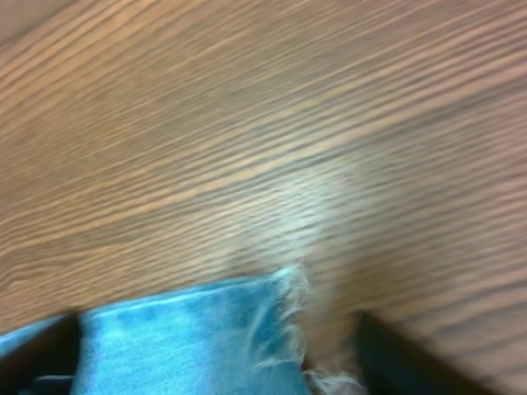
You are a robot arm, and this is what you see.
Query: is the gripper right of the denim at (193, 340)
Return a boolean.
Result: true
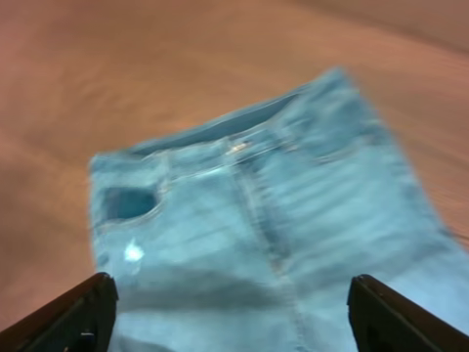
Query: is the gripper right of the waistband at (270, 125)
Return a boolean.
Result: false
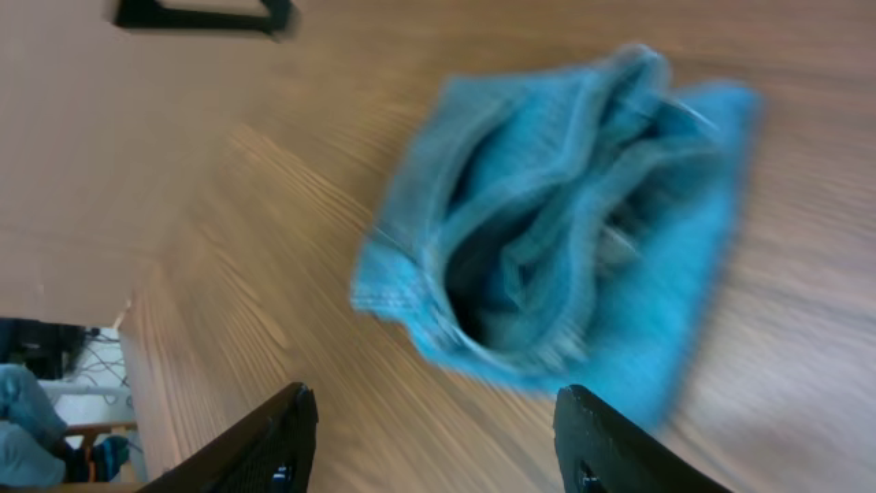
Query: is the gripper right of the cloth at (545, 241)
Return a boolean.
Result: false
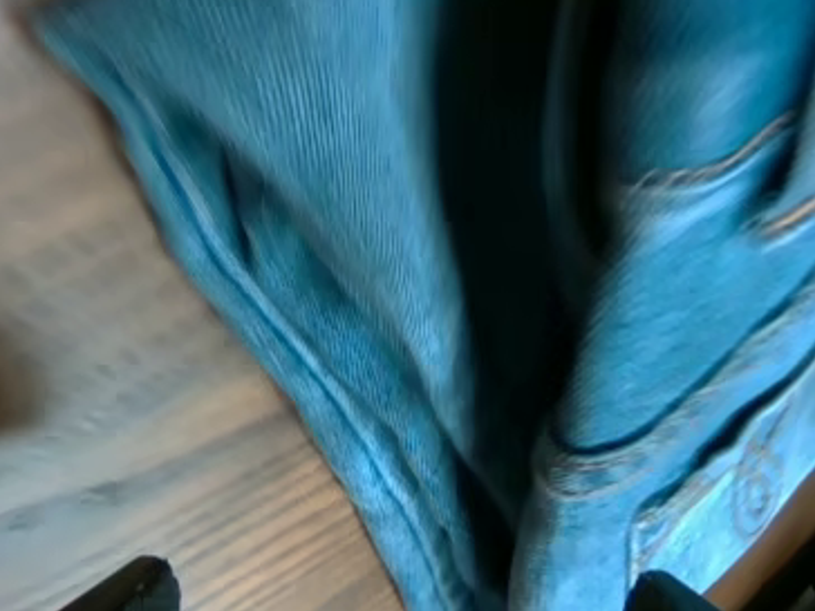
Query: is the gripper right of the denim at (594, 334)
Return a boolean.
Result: false
